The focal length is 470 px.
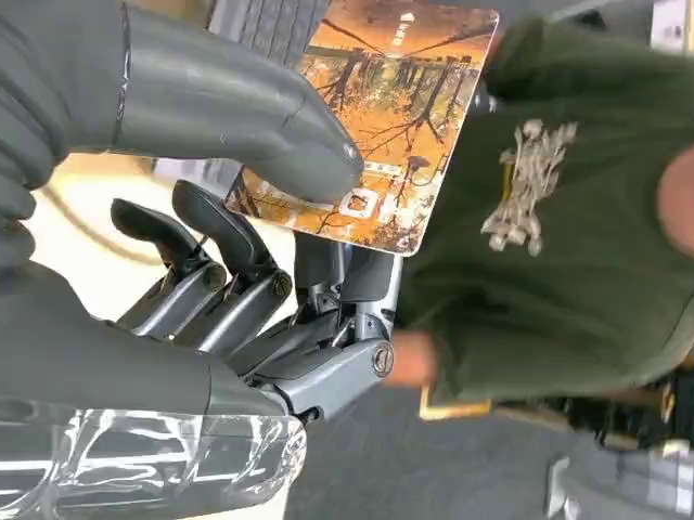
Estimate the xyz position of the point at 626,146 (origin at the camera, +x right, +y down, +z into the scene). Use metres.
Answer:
(0.325, -0.132, 0.540)

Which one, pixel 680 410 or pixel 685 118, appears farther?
pixel 680 410

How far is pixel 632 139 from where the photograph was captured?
53.9 cm

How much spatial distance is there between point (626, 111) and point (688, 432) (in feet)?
4.791

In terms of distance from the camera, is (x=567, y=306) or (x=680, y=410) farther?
(x=680, y=410)

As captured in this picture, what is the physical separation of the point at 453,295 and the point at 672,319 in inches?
9.73

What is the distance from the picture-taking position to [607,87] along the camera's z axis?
57.1cm

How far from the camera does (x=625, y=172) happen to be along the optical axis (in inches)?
20.96

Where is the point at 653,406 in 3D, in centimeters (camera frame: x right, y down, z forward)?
(102.1, 49.0, 153.7)

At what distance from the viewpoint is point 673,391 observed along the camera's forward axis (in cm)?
154.0

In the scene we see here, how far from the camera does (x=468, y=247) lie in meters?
0.604

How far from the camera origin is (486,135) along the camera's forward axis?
0.633 meters

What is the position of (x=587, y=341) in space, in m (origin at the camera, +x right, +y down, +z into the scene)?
(0.276, 0.094, 0.533)

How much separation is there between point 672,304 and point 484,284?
0.672 ft

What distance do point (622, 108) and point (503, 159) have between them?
146 millimetres

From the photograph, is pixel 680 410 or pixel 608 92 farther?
pixel 680 410

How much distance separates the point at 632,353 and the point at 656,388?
4.180ft

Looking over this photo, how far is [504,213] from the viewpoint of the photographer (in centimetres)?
58.8

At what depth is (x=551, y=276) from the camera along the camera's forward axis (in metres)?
0.551

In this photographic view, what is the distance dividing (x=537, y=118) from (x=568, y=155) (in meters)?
0.067

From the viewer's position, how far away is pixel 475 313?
60.7cm
